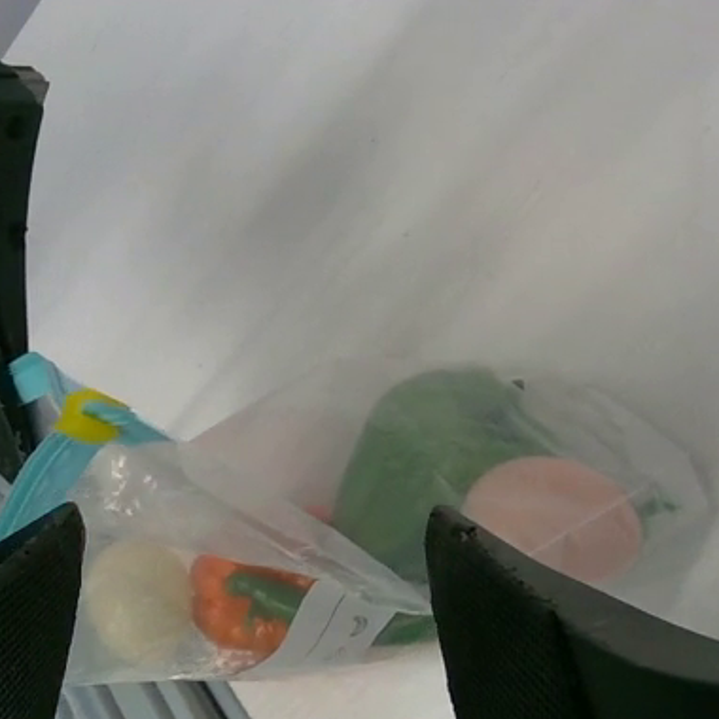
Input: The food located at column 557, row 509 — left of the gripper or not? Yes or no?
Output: no
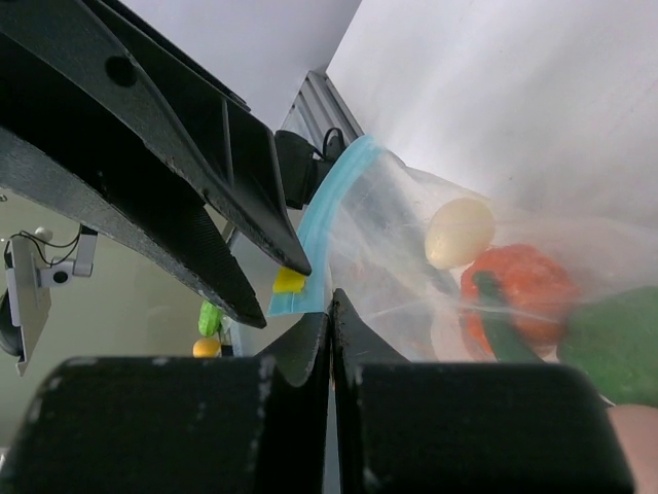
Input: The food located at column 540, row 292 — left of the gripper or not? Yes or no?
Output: no
